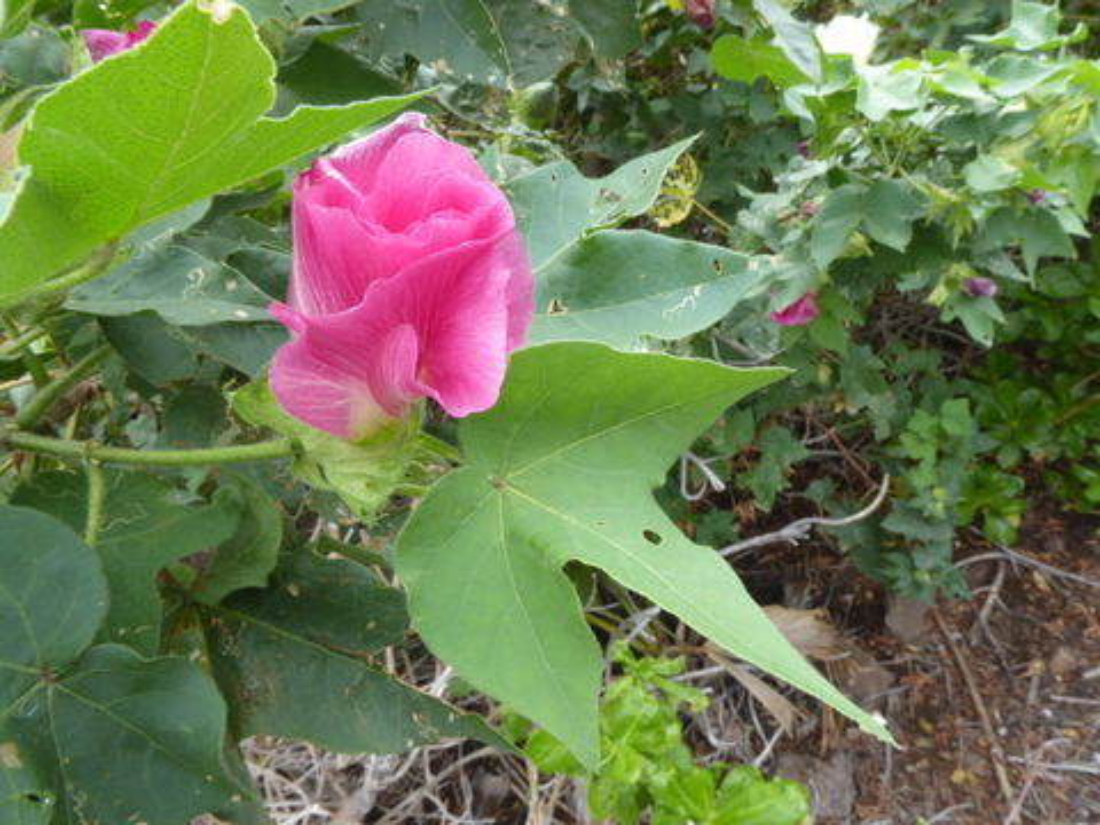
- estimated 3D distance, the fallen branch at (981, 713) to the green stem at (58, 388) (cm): 73
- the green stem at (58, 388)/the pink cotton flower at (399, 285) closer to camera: pink cotton flower
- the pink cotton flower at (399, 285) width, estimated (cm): 5
